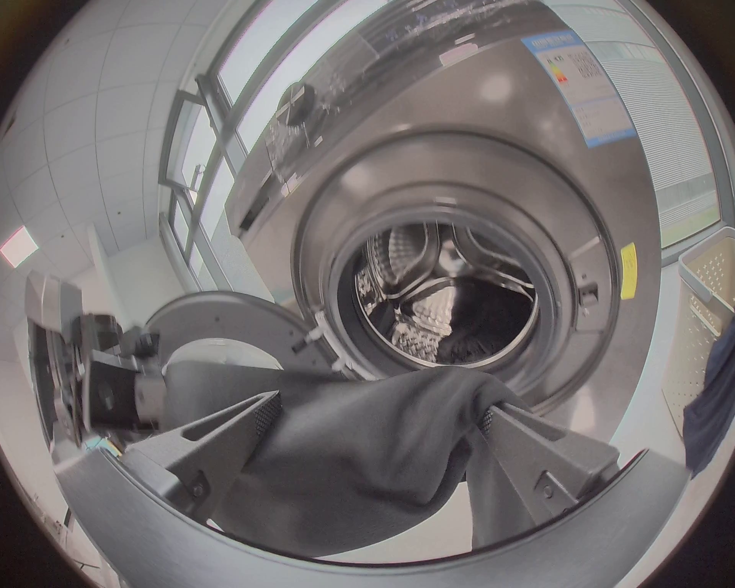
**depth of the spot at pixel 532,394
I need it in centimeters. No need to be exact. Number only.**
21

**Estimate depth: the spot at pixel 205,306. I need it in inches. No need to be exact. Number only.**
11

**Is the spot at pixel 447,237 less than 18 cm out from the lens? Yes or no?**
no

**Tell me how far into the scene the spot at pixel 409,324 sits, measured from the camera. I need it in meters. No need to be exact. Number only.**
0.62

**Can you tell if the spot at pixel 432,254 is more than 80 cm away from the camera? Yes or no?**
no

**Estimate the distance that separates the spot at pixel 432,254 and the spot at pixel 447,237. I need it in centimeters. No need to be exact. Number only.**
6

